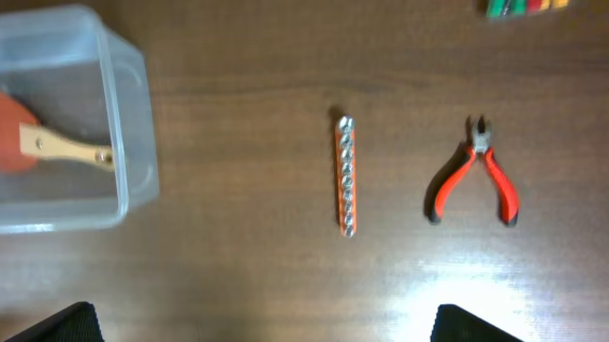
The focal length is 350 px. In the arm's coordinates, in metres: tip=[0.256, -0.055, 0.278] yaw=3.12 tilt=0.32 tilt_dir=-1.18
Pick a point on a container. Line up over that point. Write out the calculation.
Container: pixel (44, 54)
Going straight down, the gripper lands at: (299, 189)
Offset right in the picture: about -0.284 m
Offset up in the picture: about 0.147 m
Picture right, in the arm's axes = (cos(yaw), sin(yaw)) = (cos(3.12), sin(3.12)) = (-1.000, 0.022)
Picture up, in the arm's axes = (-sin(yaw), cos(yaw)) = (-0.022, -1.000)
Move = offset right * picture right + offset up * picture up = -0.284 * (-1.000, 0.022) + 0.147 * (-0.022, -1.000) = (0.281, -0.153) m
New position = tip + move = (0.256, -0.055) + (0.281, -0.153) = (0.537, -0.208) m
Length of the move = sqrt(0.281^2 + (-0.153)^2) = 0.320 m
Lined up before the move (within 0.02 m)? 0.320 >= 0.02, so no
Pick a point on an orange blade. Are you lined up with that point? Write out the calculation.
Orange blade: pixel (5, 113)
Going straight down, the gripper lands at: (299, 189)
Offset right in the picture: about -0.337 m
Offset up in the picture: about 0.083 m
Picture right, in the arm's axes = (cos(yaw), sin(yaw)) = (cos(3.12), sin(3.12)) = (-1.000, 0.022)
Picture up, in the arm's axes = (-sin(yaw), cos(yaw)) = (-0.022, -1.000)
Move = offset right * picture right + offset up * picture up = -0.337 * (-1.000, 0.022) + 0.083 * (-0.022, -1.000) = (0.335, -0.090) m
New position = tip + move = (0.256, -0.055) + (0.335, -0.090) = (0.591, -0.145) m
Length of the move = sqrt(0.335^2 + (-0.090)^2) = 0.347 m
Lined up (within 0.02 m)? 0.347 >= 0.02, so no
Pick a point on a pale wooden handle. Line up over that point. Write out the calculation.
Pale wooden handle: pixel (44, 144)
Going straight down, the gripper lands at: (299, 189)
Offset right in the picture: about -0.289 m
Offset up in the picture: about 0.047 m
Picture right, in the arm's axes = (cos(yaw), sin(yaw)) = (cos(3.12), sin(3.12)) = (-1.000, 0.022)
Picture up, in the arm's axes = (-sin(yaw), cos(yaw)) = (-0.022, -1.000)
Move = offset right * picture right + offset up * picture up = -0.289 * (-1.000, 0.022) + 0.047 * (-0.022, -1.000) = (0.288, -0.053) m
New position = tip + move = (0.256, -0.055) + (0.288, -0.053) = (0.544, -0.108) m
Length of the move = sqrt(0.288^2 + (-0.053)^2) = 0.293 m
Lined up before the move (within 0.02 m)? 0.293 >= 0.02, so no
